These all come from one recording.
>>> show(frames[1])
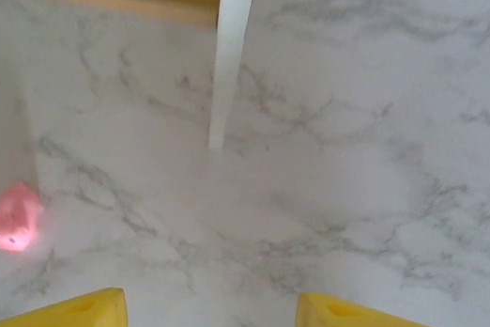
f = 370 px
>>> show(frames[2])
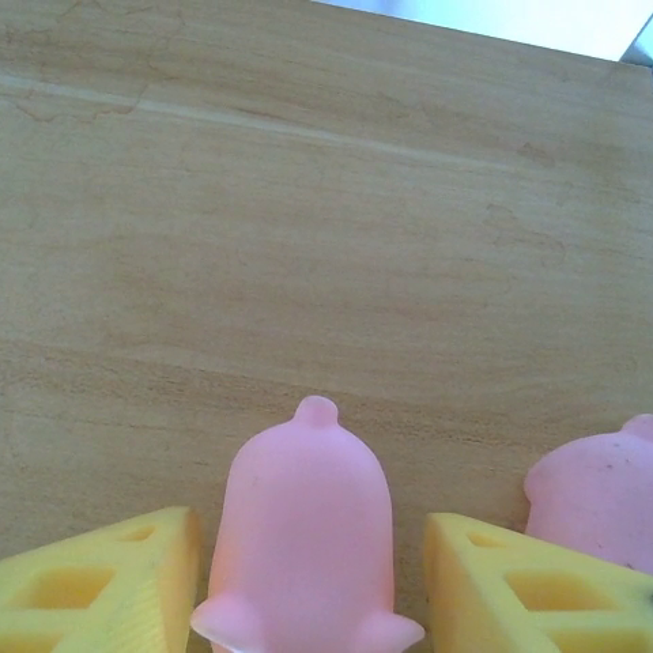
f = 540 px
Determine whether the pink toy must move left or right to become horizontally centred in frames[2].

left

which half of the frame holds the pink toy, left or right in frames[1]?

left

